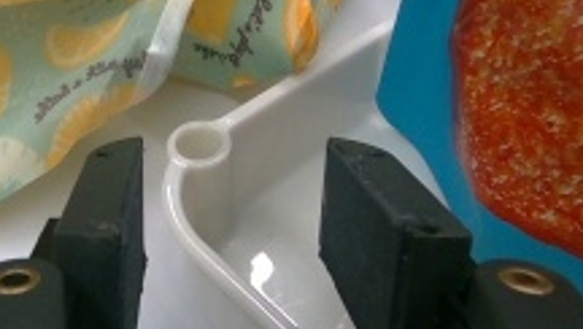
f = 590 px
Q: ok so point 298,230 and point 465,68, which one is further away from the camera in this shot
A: point 298,230
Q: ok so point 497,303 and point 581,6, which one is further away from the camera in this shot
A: point 581,6
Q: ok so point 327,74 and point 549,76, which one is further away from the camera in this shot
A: point 327,74
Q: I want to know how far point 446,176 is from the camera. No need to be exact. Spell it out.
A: nineteen centimetres
